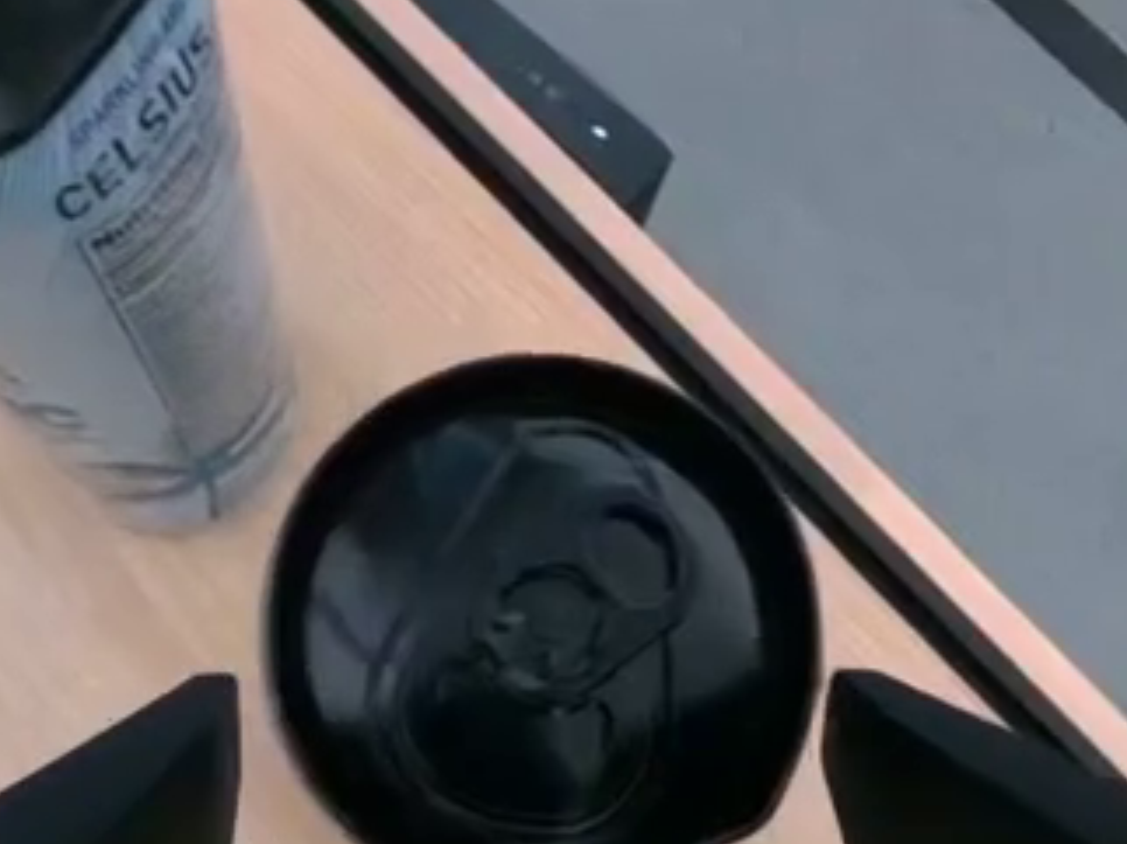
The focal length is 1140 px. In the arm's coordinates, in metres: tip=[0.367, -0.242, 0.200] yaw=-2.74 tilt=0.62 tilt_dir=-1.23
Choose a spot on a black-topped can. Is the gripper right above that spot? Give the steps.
Black-topped can: at (540, 639)
Where the gripper would land: (553, 712)
Error right in the picture ~ -0.001 m
Error up in the picture ~ 0.007 m
Picture right, in the arm's axes = (cos(yaw), sin(yaw)) = (cos(-2.74), sin(-2.74)) = (-0.920, -0.391)
Picture up, in the arm's axes = (-sin(yaw), cos(yaw)) = (0.391, -0.920)
Move = error right * picture right + error up * picture up = -0.001 * (-0.920, -0.391) + 0.007 * (0.391, -0.920) = (0.004, -0.006) m
New position = tip + move = (0.367, -0.242) + (0.004, -0.006) = (0.371, -0.248) m
Length of the move = sqrt(0.004**2 + (-0.006)**2) = 0.007 m
Lined up (within 0.02 m)? 0.007 < 0.02, so yes
